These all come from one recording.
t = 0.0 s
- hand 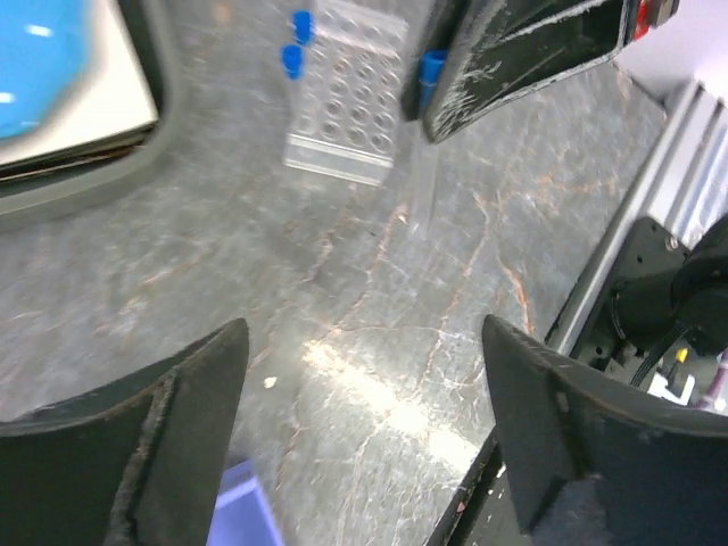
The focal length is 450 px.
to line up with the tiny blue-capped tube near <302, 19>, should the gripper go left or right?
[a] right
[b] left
[b]

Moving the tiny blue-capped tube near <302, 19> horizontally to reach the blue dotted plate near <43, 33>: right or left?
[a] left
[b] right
[a]

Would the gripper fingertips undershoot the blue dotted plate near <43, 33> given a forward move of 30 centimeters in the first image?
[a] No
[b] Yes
[a]

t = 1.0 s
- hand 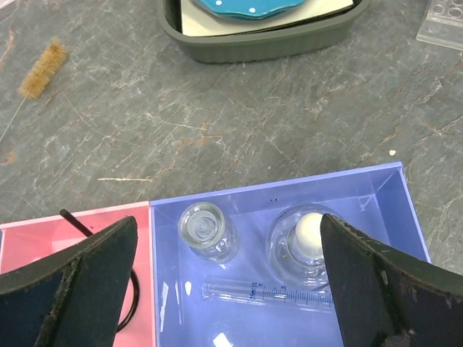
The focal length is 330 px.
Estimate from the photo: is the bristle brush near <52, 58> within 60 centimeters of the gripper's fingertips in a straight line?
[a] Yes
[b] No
[a]

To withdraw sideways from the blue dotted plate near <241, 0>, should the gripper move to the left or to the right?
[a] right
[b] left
[b]

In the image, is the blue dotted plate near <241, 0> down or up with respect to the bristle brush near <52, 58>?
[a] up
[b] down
[a]

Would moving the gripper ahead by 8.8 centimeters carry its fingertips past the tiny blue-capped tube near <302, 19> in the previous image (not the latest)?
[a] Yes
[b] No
[b]

